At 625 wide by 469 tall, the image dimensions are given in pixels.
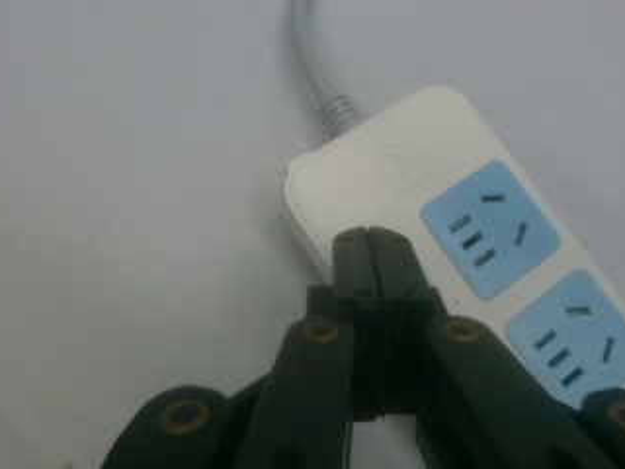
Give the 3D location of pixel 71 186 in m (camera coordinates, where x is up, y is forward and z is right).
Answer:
(0.017, 0.155, -0.086)

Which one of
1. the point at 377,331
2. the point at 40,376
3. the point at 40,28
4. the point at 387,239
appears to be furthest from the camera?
the point at 40,28

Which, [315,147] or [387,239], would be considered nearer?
[387,239]

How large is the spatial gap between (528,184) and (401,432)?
0.301ft

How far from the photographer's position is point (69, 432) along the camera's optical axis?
0.450 feet

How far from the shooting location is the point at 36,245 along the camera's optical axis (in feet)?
0.49

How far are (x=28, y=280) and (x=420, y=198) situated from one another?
0.13m

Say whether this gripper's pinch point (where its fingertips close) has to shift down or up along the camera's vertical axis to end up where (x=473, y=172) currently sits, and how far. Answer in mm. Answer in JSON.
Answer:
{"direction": "up", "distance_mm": 26}

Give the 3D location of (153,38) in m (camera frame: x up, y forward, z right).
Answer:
(0.078, 0.170, -0.063)

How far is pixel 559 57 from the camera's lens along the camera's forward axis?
0.18 metres

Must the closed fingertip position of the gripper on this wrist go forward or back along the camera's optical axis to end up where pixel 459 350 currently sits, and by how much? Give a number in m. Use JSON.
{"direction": "back", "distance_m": 0.046}

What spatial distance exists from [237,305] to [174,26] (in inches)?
4.49

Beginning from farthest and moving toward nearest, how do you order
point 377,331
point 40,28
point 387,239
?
point 40,28
point 387,239
point 377,331

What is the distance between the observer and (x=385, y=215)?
0.13m

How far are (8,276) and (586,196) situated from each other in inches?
8.54

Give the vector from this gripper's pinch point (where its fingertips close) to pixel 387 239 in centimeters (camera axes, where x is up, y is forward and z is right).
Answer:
(0.5, -1.3, 0.4)

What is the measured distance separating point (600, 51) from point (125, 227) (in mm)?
211

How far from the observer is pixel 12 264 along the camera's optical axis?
148 millimetres

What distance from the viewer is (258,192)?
0.16 m

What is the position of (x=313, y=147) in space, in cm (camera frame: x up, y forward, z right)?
(3.3, 16.3, 0.1)

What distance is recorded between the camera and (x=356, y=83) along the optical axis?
171 millimetres

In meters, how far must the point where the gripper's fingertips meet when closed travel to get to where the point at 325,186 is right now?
0.03

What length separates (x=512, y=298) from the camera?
12.4 cm

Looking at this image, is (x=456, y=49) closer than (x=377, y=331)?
No

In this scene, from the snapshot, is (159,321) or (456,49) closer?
(159,321)

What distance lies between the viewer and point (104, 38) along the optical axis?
6.63 inches
